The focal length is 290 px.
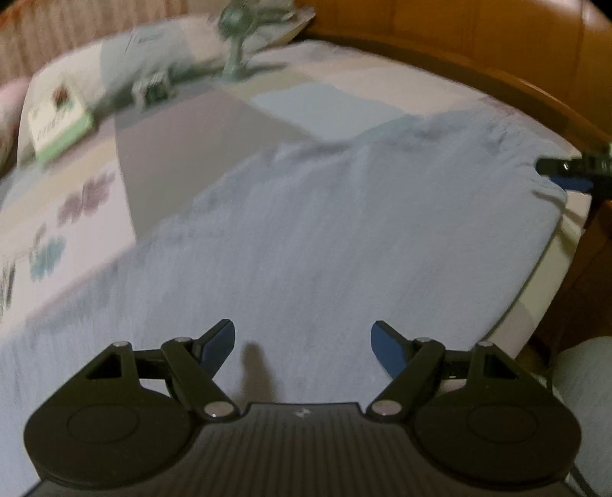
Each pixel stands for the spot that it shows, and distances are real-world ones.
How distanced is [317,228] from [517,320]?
18.5cm

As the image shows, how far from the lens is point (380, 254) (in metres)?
0.213

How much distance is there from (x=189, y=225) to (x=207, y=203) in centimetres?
2.8

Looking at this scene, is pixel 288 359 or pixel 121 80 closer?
pixel 288 359

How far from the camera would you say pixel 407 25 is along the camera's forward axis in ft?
1.796

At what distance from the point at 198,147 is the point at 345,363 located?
1.107 ft

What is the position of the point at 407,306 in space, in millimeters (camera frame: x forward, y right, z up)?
(183, 71, -33)

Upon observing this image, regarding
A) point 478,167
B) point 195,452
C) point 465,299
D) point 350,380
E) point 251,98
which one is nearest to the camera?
point 195,452

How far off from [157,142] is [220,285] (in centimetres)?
32.4

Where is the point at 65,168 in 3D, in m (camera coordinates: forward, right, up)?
(0.397, -0.470, 0.177)

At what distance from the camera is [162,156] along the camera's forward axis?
1.164 ft

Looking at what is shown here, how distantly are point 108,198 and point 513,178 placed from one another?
1.641 ft

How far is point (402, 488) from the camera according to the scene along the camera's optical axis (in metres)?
0.036

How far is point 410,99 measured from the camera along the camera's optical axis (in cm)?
42.9

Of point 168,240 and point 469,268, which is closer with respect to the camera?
point 469,268

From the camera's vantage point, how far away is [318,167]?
278 millimetres

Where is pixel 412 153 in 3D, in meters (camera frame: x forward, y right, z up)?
(0.286, 0.122, 0.116)

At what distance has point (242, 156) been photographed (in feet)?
1.073

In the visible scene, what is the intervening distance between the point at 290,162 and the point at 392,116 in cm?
21.0

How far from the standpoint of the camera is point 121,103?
1.759 ft

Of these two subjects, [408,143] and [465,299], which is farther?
[408,143]

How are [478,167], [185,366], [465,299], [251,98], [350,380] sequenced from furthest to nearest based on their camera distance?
[251,98] > [478,167] > [465,299] > [350,380] > [185,366]

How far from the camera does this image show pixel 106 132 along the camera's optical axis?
47.1cm
